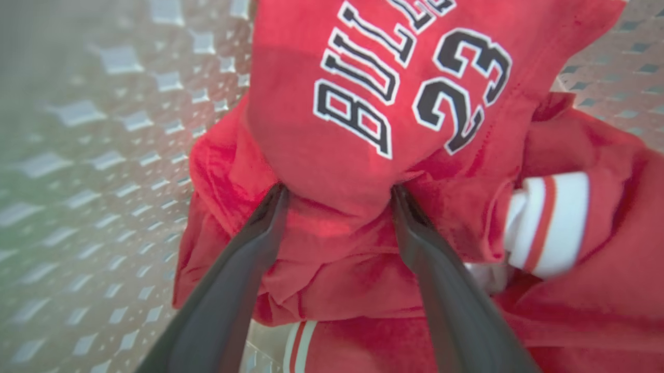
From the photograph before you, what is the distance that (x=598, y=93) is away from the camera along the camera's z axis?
139 mm

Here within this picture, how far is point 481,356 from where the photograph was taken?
51 millimetres

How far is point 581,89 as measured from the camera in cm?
14.4

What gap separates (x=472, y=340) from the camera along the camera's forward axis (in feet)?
0.178

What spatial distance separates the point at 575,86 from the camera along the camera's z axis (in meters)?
0.146

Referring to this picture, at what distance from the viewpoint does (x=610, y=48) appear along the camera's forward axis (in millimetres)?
120

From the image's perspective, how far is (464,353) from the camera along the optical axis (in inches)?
2.11

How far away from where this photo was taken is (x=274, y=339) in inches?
5.80
